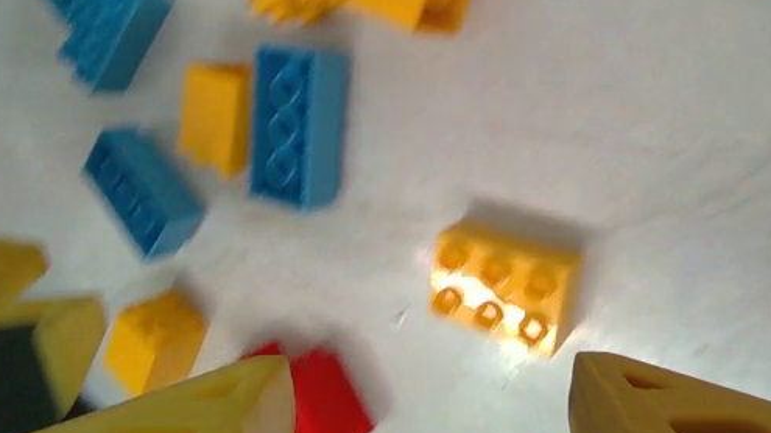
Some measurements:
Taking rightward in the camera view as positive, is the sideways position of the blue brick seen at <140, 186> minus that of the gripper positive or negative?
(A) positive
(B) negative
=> B
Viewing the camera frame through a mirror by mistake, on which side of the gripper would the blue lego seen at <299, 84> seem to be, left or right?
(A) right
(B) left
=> A
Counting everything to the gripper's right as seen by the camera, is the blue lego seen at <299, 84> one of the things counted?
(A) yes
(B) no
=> B
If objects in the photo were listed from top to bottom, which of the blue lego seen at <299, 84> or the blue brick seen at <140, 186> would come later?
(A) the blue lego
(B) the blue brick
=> B
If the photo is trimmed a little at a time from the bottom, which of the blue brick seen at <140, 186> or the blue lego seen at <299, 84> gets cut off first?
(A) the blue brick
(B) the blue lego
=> A
